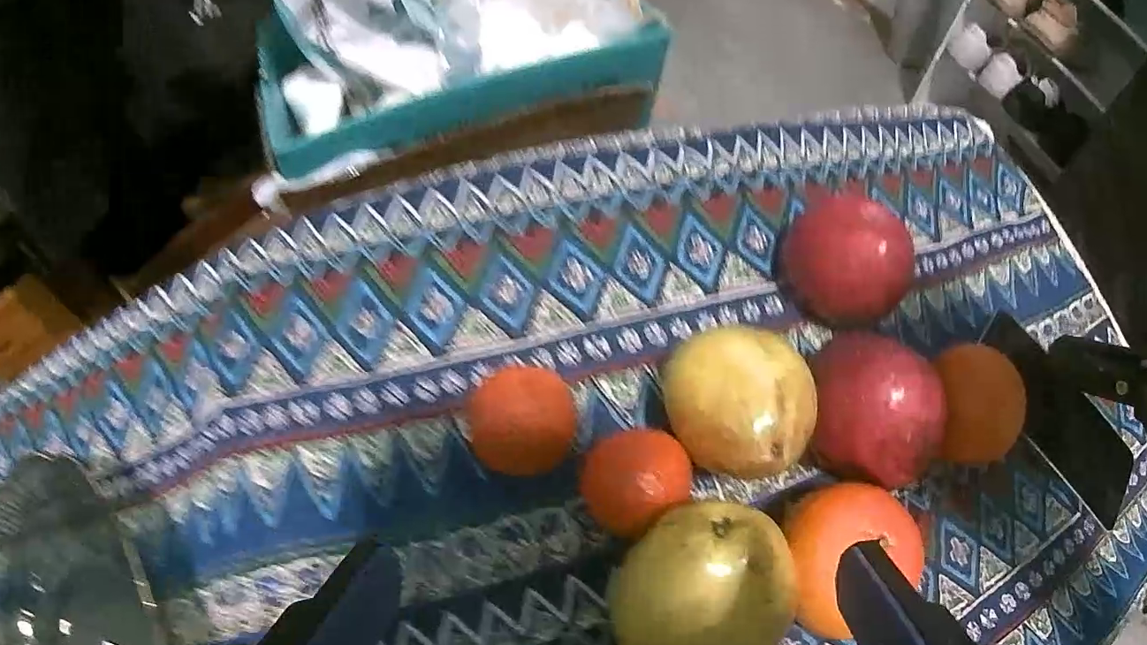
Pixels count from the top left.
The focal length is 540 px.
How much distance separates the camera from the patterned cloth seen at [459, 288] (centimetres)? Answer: Its depth is about 26.1 centimetres.
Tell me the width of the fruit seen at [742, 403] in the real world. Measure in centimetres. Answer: 6.0 centimetres wide.
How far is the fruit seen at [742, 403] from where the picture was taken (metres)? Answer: Depth: 0.196 metres.
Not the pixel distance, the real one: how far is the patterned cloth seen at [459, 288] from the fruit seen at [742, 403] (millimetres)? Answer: Best guess: 151 millimetres.
